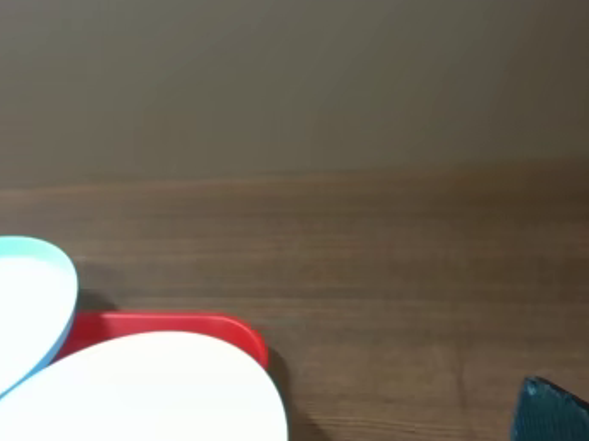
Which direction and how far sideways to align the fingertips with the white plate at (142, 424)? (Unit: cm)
left 5.9 cm
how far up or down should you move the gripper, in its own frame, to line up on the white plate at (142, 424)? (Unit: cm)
down 17.3 cm
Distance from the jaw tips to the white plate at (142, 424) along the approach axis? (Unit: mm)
approx. 156 mm
